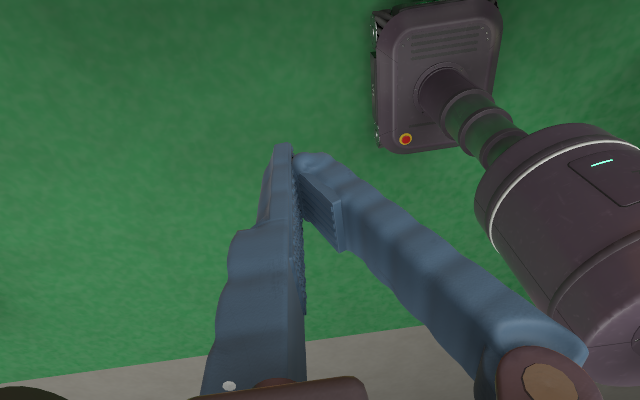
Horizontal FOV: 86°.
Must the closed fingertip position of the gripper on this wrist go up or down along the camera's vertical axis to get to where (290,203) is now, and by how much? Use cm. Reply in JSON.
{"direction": "down", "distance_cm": 2.0}

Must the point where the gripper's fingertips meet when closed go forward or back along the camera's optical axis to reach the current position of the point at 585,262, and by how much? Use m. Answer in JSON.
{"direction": "forward", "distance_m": 0.255}

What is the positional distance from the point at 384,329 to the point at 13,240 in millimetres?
2209

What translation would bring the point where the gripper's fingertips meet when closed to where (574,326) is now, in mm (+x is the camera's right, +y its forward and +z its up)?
(357, 261, -190)

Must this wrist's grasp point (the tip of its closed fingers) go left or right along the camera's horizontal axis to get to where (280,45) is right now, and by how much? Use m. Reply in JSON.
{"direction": "left", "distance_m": 0.133}

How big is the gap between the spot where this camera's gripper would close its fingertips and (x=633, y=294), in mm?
448

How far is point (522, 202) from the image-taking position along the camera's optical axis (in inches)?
22.83

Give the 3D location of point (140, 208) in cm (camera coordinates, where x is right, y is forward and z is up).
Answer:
(-86.4, 165.3, -4.1)

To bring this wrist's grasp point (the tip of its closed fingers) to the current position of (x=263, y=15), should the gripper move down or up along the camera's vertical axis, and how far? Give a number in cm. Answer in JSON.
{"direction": "up", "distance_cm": 63.0}

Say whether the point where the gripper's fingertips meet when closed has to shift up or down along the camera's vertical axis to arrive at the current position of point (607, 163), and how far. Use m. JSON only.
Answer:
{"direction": "up", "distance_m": 0.036}

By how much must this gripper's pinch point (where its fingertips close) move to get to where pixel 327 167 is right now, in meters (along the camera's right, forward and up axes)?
(0.017, -0.036, -0.003)

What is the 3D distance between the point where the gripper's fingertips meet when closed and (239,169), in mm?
1413

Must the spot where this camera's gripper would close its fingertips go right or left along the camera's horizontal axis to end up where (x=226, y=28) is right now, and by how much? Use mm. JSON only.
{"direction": "left", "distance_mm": 320}

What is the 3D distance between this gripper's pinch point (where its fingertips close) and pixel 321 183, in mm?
47

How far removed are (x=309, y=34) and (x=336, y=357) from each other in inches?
88.18

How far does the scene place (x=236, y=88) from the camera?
135.0cm

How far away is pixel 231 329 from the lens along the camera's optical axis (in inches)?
3.86

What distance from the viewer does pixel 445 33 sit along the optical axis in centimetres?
109.6

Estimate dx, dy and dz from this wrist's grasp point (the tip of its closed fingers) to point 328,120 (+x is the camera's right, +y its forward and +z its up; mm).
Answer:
(49, 1254, 318)
